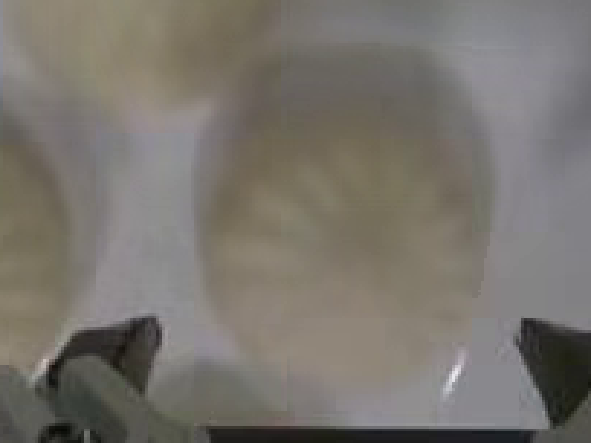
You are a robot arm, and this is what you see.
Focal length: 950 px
Where along the depth axis is pixel x=427, y=68, counting from the camera? 27.5 cm
How far is pixel x=282, y=33 from where the picture was taken? 26.9 cm
What's the range from the camera to pixel x=44, y=157? 26.8 cm
I need to know if pixel x=331, y=392 is closer than 40 cm to the camera. Reply YES or NO. YES
What's the distance from my viewpoint to pixel x=265, y=406? 28.3 cm
